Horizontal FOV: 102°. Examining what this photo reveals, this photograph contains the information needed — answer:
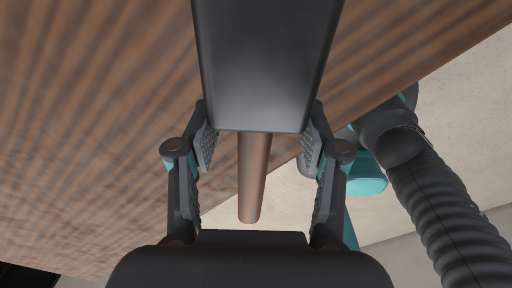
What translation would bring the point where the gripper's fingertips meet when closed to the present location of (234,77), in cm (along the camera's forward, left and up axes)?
(-4.5, 1.1, 1.6)

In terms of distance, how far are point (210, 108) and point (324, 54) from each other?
57 mm

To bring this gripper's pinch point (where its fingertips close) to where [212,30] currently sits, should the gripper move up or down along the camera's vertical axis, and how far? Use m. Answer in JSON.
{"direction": "up", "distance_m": 0.029}

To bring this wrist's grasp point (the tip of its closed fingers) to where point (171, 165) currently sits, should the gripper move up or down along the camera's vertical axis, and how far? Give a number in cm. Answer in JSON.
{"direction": "down", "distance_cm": 2.3}

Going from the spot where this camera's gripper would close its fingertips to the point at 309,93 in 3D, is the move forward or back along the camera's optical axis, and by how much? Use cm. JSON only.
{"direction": "back", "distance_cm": 3.9}

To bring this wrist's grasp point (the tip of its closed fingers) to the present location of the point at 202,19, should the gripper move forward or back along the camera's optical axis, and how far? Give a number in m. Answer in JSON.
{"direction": "back", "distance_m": 0.060}

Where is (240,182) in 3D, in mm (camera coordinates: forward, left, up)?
(172, 13, -32)

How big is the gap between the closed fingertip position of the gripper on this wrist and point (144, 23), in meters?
0.17

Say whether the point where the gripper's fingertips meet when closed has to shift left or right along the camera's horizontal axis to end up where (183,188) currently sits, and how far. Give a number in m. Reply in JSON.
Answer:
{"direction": "left", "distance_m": 0.031}

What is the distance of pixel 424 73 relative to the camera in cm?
23.1

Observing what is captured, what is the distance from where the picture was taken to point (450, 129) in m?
1.24

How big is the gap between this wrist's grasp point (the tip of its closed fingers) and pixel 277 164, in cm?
20.7

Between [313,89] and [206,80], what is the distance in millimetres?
48

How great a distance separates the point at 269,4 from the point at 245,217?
0.609 ft

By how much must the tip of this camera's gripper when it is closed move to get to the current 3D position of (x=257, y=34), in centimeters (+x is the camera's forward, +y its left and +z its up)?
(-5.7, 0.1, 2.8)

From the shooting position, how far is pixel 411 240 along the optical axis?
6.711 ft

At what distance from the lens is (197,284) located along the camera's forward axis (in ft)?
0.16

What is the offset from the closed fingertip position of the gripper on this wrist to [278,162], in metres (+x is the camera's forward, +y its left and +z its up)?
(0.196, -0.034, -0.042)

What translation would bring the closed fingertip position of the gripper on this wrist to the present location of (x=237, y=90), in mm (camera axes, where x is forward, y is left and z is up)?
(-40, 10, 12)

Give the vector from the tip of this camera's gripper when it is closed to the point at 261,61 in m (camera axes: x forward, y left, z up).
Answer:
(-0.050, -0.001, 0.021)
